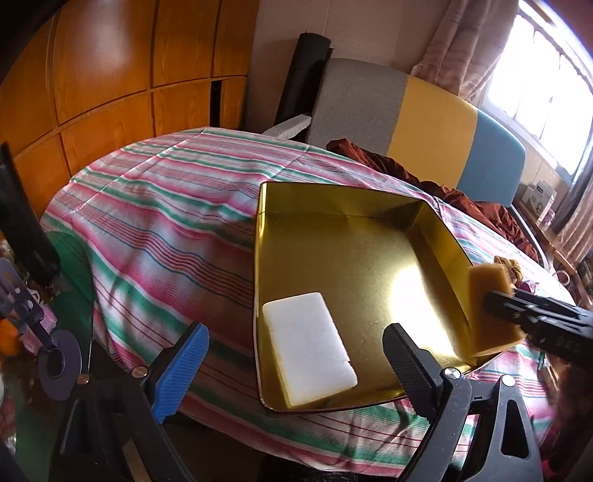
point (238, 425) or point (474, 243) farther away ... Point (474, 243).
point (213, 105) or point (251, 309) farther away ... Point (213, 105).
point (465, 174) or point (233, 438) farther away ... Point (465, 174).
